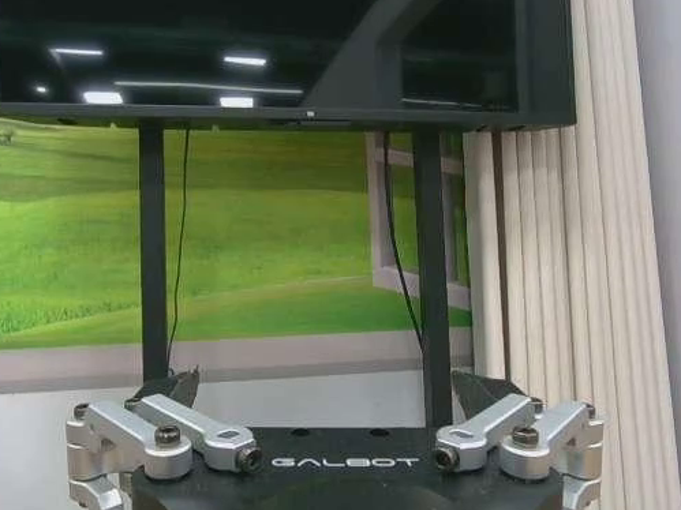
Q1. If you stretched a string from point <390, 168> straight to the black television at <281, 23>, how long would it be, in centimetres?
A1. 39.9

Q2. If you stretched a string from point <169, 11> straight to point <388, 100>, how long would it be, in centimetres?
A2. 37.8

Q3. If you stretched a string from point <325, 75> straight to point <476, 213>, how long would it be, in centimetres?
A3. 41.3

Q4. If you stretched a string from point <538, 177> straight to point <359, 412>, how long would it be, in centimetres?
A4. 59.0

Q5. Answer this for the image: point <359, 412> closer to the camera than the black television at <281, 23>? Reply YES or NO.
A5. NO

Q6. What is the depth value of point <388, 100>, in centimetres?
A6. 90.4

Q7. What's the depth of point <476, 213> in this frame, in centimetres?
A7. 107.6

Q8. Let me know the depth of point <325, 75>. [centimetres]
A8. 87.9

